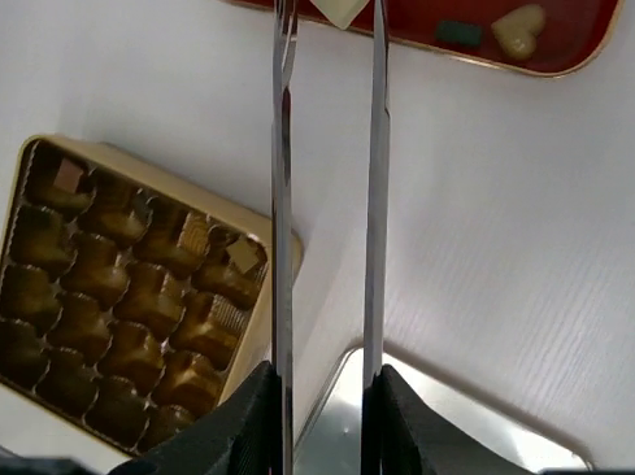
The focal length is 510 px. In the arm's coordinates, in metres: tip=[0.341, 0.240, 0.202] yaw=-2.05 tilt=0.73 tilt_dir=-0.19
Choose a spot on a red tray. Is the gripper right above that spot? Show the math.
Red tray: at (578, 29)
Spot straight below the gripper: (404, 288)
Gap right in the image ≈ 0.092 m
Gap up in the image ≈ 0.147 m
Image right, in the arm's axes = (cos(yaw), sin(yaw)) = (cos(-2.05), sin(-2.05)) = (-0.461, -0.887)
Image up, in the arm's axes = (-sin(yaw), cos(yaw)) = (0.887, -0.461)
Move = gap right * image right + gap up * image up = 0.092 * (-0.461, -0.887) + 0.147 * (0.887, -0.461) = (0.088, -0.149) m
New position = tip + move = (0.341, 0.240) + (0.088, -0.149) = (0.429, 0.091) m
Length of the move = sqrt(0.088^2 + (-0.149)^2) = 0.173 m
Lined up (within 0.02 m)? 0.173 >= 0.02, so no
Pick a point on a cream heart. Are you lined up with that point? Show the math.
Cream heart: at (514, 31)
Spot straight below the gripper: (404, 288)
Gap right in the image ≈ 0.058 m
Gap up in the image ≈ 0.144 m
Image right, in the arm's axes = (cos(yaw), sin(yaw)) = (cos(-2.05), sin(-2.05)) = (-0.461, -0.887)
Image up, in the arm's axes = (-sin(yaw), cos(yaw)) = (0.887, -0.461)
Move = gap right * image right + gap up * image up = 0.058 * (-0.461, -0.887) + 0.144 * (0.887, -0.461) = (0.101, -0.118) m
New position = tip + move = (0.341, 0.240) + (0.101, -0.118) = (0.442, 0.122) m
Length of the move = sqrt(0.101^2 + (-0.118)^2) = 0.155 m
Lined up (within 0.02 m)? 0.155 >= 0.02, so no
